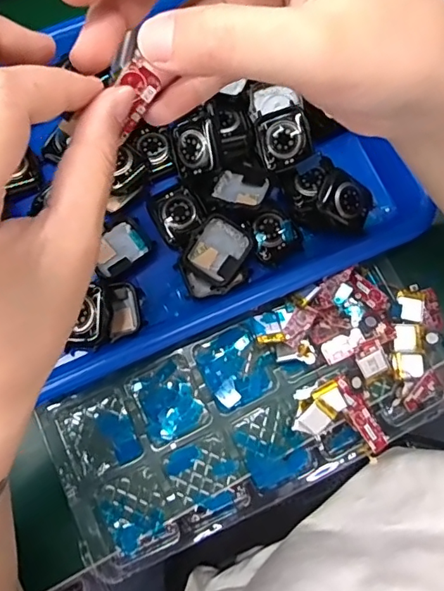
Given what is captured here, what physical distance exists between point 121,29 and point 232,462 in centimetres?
26.7

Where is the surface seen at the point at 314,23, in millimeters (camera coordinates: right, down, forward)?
(26, -78, 141)

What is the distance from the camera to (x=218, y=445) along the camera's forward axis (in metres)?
0.34

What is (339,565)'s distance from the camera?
0.32 m

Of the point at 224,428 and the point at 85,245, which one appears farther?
the point at 224,428

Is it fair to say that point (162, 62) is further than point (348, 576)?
No

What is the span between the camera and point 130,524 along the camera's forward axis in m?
0.33

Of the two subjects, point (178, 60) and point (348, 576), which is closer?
point (178, 60)

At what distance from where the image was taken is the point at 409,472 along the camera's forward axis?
360 mm

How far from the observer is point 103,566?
31.2cm

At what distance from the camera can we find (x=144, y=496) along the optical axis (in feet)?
1.09

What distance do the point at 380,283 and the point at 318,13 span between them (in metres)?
0.24

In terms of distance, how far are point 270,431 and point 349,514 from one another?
0.308 ft

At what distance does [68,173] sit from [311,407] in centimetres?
23.2

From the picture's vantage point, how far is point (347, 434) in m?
0.34

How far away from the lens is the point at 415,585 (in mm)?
277

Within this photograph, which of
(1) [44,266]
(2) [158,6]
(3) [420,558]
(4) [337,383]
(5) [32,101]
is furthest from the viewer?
(4) [337,383]

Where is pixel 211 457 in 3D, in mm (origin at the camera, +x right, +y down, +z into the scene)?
(-7, 108, 337)

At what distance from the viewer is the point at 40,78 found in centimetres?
13.3

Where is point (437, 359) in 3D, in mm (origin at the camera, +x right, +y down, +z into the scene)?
(144, 43, 341)

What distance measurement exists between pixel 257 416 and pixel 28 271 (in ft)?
0.76

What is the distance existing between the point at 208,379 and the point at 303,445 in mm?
77

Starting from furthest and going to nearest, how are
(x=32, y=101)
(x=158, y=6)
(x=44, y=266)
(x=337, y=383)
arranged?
1. (x=337, y=383)
2. (x=158, y=6)
3. (x=44, y=266)
4. (x=32, y=101)
